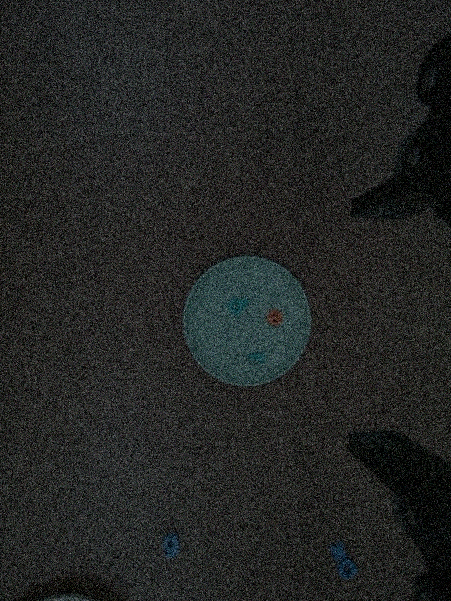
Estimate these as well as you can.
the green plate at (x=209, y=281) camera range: 55.7 centimetres
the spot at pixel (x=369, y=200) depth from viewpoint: 12.9 centimetres
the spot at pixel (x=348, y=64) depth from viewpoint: 60.0 centimetres
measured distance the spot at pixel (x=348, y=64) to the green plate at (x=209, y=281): 43.1 centimetres
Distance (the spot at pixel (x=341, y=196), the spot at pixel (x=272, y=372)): 30.9 centimetres
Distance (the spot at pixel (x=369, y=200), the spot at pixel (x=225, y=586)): 67.3 centimetres
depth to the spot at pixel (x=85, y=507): 54.4 centimetres
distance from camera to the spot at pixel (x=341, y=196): 60.1 centimetres
